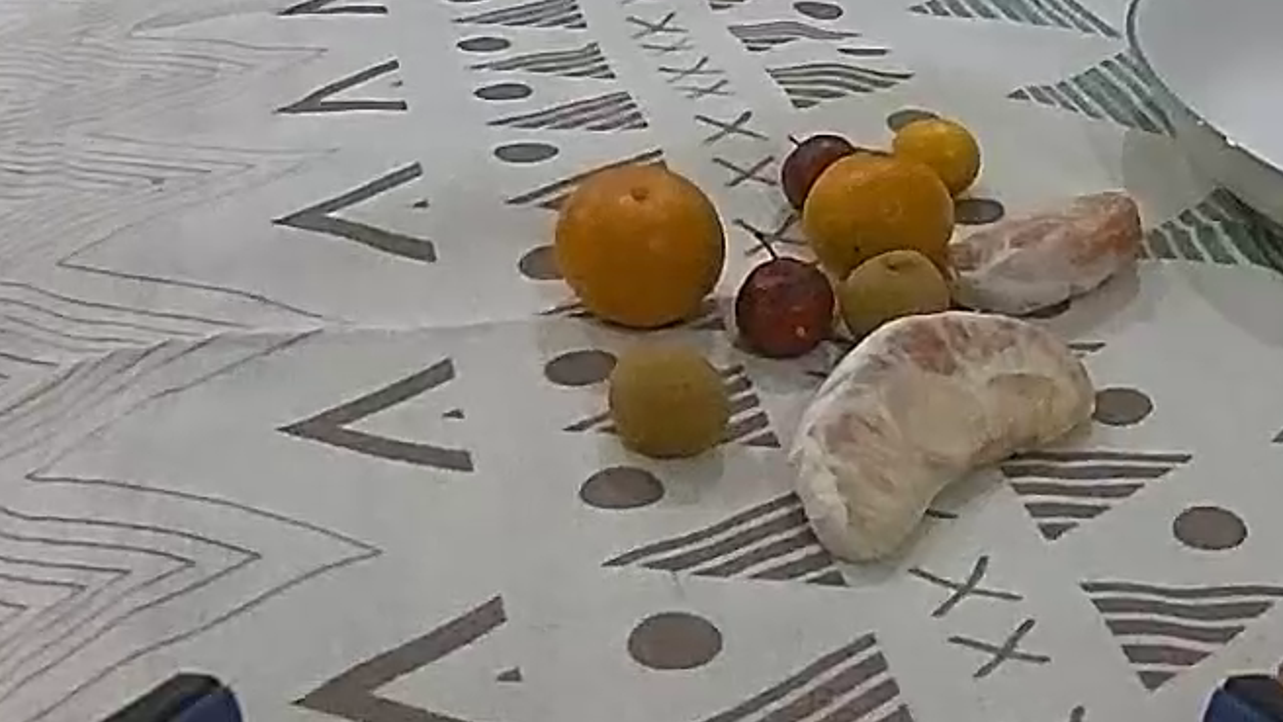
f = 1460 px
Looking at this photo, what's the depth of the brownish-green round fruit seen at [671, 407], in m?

0.325 m, roughly.

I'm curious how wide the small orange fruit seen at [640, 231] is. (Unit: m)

About 0.043 m, judging by the image.

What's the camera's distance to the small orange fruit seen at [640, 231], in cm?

About 35.5 cm.

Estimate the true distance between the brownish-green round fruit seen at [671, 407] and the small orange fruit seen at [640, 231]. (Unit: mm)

approx 52 mm

